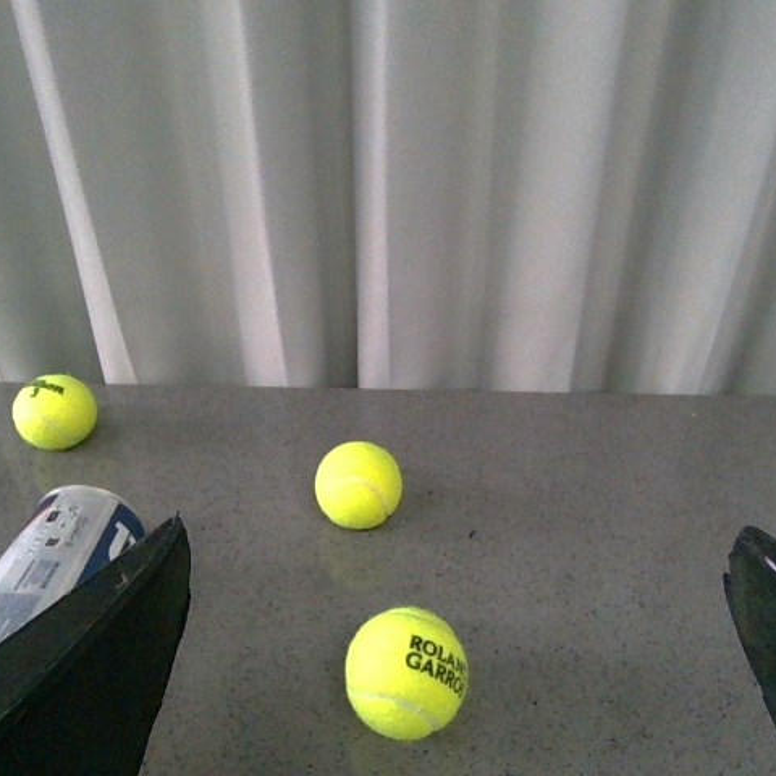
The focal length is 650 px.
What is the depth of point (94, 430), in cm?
62.9
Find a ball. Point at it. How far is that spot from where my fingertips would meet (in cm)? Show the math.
Where the fingertips would meet: at (445, 540), depth ≈ 10.0 cm
Ball: at (406, 671), depth ≈ 33.3 cm
Ahead = object depth - fingertip depth = 33.3 - 10.0 = 23.3 cm
Right of the fingertips ≈ -0.2 cm
Down from the fingertips ≈ 12.1 cm
Total distance = √(ahead² + right² + down²) = √(23.3² + (-0.2)² + 12.1²) = 26.3 cm
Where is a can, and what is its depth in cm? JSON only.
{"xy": [83, 526], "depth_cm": 40.5}
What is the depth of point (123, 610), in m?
0.079
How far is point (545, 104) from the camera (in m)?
0.566
